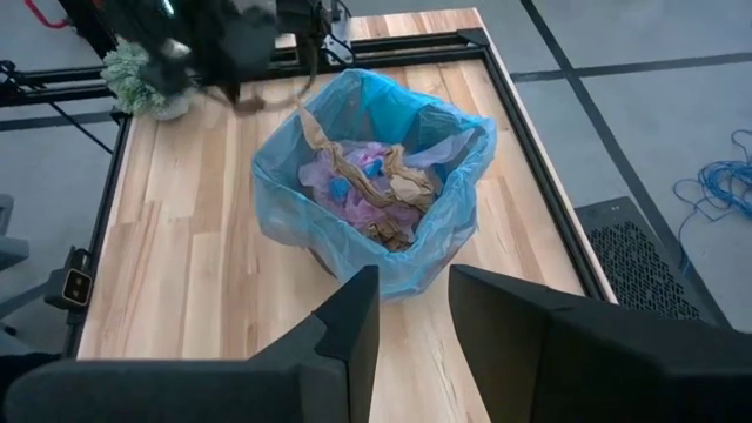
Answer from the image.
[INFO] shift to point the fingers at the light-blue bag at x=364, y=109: left: 2.7cm; up: 1.0cm
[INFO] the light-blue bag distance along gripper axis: 39.7cm
